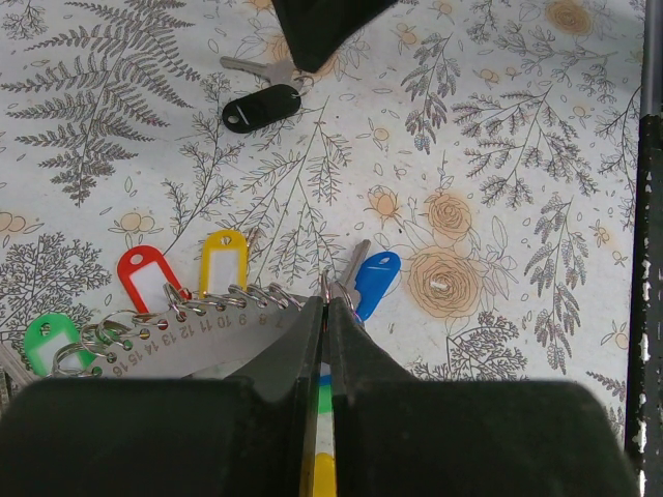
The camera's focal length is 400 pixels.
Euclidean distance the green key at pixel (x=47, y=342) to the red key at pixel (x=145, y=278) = 4.8 centimeters
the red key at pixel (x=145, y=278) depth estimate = 19.1 centimeters
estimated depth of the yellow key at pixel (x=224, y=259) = 20.0 centimeters
